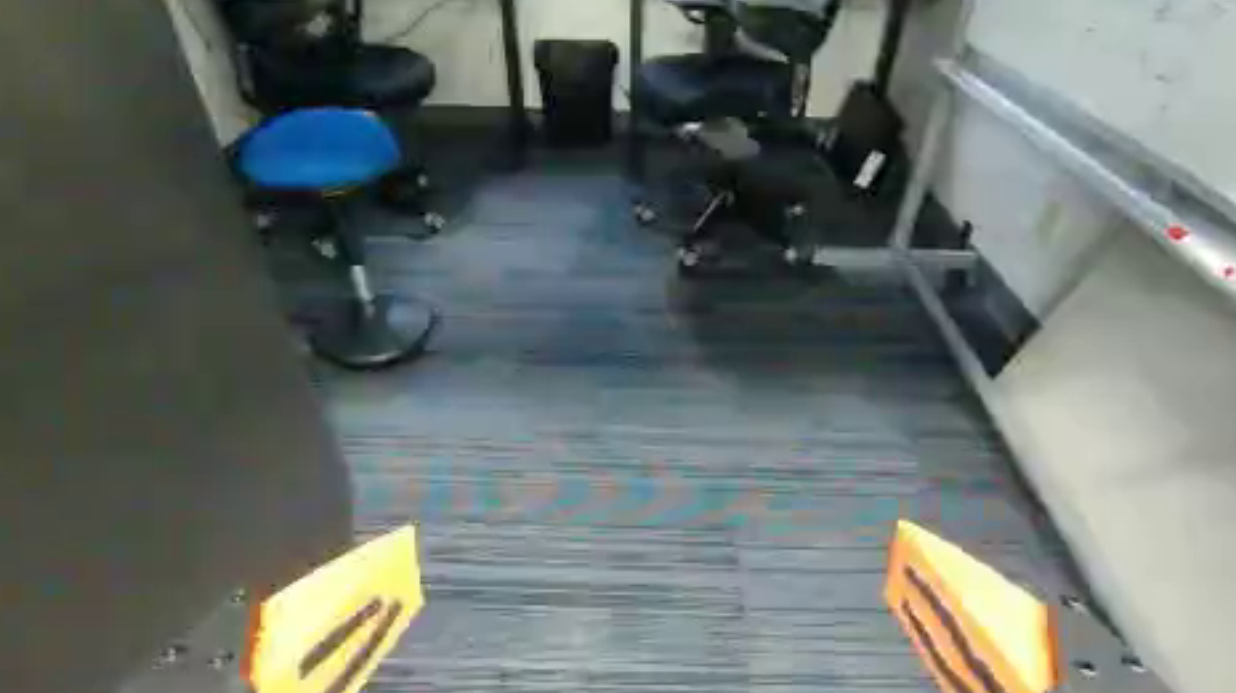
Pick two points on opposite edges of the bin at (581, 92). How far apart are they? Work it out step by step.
Real span: about 31.4 cm
Edge pixels: (543, 92), (612, 92)
Span in pixels = 612 - 543 = 69 px
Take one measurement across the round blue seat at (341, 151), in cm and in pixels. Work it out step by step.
Real span: about 31.2 cm
Edge pixels: (243, 151), (397, 151)
Span in pixels = 397 - 243 = 154 px
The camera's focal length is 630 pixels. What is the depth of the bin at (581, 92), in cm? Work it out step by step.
Distance = focal length * real span / span in pixels = 630 * 31.4 / 69 = 286.7 cm
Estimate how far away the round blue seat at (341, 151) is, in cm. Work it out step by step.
Distance = focal length * real span / span in pixels = 630 * 31.2 / 154 = 127.6 cm
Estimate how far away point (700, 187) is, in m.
2.612
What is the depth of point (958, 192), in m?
2.221
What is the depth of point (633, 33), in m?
2.802
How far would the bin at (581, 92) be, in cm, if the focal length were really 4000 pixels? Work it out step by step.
Distance = focal length * real span / span in pixels = 4000 * 31.4 / 69 = 1820.3 cm
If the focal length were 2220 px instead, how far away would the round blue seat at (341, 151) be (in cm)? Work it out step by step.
Distance = focal length * real span / span in pixels = 2220 * 31.2 / 154 = 449.8 cm
